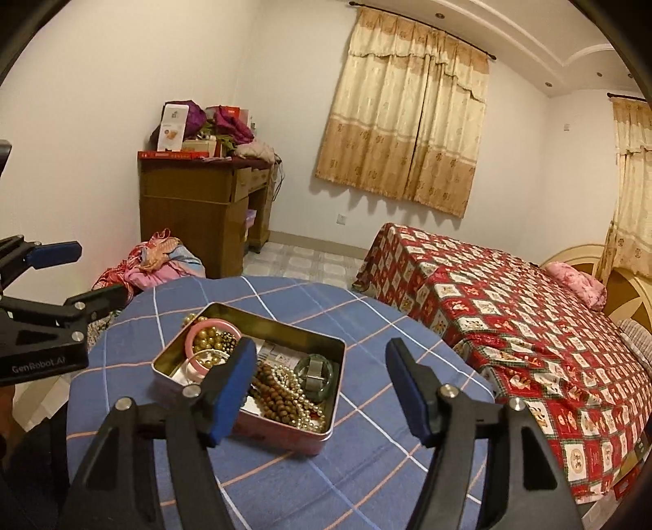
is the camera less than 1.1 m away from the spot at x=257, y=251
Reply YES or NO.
NO
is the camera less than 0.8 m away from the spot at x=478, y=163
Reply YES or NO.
NO
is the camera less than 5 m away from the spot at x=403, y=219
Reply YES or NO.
YES
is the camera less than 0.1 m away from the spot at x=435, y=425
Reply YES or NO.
YES
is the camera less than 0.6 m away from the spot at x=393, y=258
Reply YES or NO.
NO
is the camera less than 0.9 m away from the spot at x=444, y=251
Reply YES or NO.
NO
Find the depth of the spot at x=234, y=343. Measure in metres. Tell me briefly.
Roughly 0.32 m from the viewpoint.
